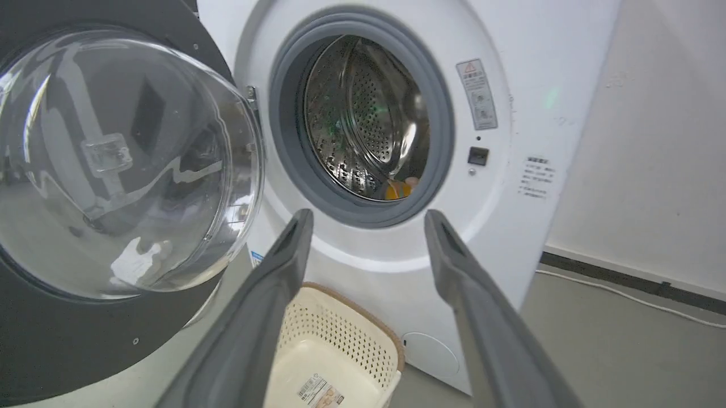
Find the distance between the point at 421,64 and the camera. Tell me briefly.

Around 13.3in.

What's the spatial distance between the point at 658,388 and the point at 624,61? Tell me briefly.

About 28.0in.

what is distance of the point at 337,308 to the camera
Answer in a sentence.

The depth is 23.1in.

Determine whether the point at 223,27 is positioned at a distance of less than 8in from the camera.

no

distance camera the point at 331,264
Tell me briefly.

Looks like 22.4in.

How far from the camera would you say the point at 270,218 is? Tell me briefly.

24.3in, roughly.

